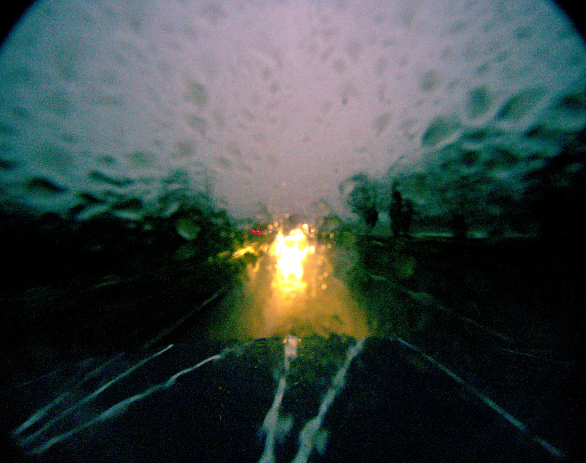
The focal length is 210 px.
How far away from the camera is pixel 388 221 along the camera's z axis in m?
36.2

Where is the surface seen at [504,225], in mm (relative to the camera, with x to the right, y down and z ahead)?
(28354, -1168, 27720)

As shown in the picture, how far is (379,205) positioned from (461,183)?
28.1 m

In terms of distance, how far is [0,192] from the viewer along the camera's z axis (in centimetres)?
1785

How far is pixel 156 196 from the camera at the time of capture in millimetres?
30969

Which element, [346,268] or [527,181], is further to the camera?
[527,181]

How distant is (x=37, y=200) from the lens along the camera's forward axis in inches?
735

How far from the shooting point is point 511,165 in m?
10.8

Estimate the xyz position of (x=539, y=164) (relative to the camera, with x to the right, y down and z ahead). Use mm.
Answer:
(21220, -5958, 17807)

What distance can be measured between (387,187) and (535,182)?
22668 millimetres

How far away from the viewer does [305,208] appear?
55700 mm

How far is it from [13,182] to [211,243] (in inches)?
681

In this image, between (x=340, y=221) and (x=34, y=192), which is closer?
(x=34, y=192)

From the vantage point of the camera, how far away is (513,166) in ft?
31.9

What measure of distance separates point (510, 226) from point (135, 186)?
48.6 m

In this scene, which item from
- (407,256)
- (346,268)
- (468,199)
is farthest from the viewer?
(468,199)

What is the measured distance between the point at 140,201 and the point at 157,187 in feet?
23.1

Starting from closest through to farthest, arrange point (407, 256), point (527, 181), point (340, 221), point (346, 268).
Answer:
point (346, 268)
point (407, 256)
point (527, 181)
point (340, 221)

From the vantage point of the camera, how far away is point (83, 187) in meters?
22.3

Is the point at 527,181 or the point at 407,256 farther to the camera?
the point at 527,181

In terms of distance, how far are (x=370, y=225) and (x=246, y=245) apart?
2478 centimetres

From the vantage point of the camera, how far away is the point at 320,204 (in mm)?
41496

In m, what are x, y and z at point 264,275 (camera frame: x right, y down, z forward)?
(-1.20, 1.66, 8.22)
